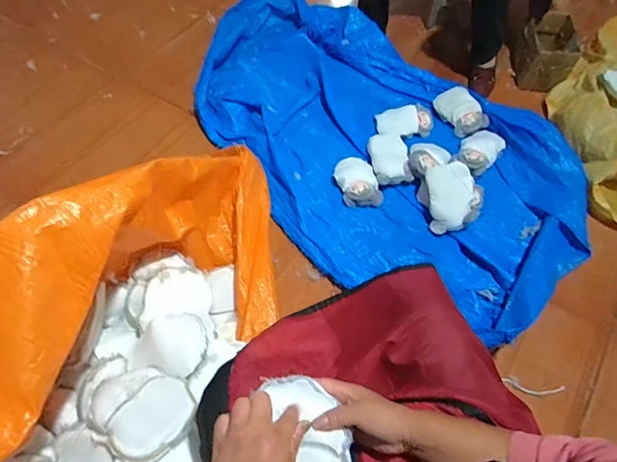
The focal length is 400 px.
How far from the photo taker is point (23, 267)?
0.590 m

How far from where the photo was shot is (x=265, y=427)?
43.8cm

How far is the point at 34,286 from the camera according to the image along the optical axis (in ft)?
1.961

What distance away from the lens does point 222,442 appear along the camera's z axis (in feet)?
1.435

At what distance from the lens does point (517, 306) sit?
969 mm

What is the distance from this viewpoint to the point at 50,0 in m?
1.774

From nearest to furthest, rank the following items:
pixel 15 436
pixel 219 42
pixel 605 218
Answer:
pixel 15 436
pixel 605 218
pixel 219 42

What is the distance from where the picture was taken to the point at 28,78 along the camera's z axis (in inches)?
60.05

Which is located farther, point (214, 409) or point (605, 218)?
point (605, 218)

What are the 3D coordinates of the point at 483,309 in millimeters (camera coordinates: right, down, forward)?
(440, 197, 1014)

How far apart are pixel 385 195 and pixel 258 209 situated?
410 mm

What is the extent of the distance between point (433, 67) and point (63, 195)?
1444 millimetres

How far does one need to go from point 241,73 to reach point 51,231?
112.3 cm

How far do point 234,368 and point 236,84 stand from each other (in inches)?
46.56

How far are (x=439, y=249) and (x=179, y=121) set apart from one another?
974 mm

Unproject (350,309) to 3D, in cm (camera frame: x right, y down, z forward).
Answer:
(7.1, 13.1, 67.1)

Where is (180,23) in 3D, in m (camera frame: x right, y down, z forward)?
(-0.528, -0.855, 1.652)

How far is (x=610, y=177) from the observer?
3.998ft

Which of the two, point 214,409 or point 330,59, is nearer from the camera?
point 214,409

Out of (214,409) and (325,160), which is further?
(325,160)

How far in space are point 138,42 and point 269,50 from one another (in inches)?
21.14

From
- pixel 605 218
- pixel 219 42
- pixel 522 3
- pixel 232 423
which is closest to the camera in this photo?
pixel 232 423

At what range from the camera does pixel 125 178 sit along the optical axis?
71.9 cm
